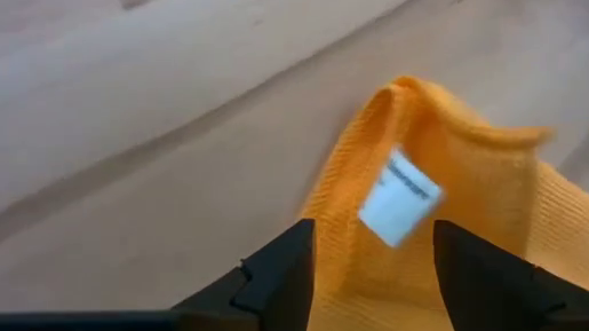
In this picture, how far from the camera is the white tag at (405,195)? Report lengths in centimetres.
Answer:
11.7 centimetres.
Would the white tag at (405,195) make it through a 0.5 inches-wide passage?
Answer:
No.
